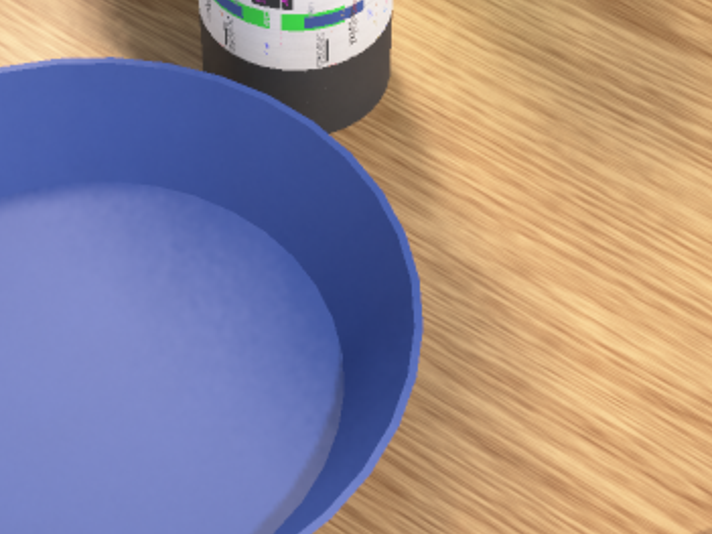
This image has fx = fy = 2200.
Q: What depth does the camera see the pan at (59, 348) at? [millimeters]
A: about 805 millimeters
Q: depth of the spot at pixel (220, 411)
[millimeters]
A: about 789 millimeters
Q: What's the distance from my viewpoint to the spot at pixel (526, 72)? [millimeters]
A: about 895 millimeters
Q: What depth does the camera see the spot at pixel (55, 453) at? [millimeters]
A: about 778 millimeters
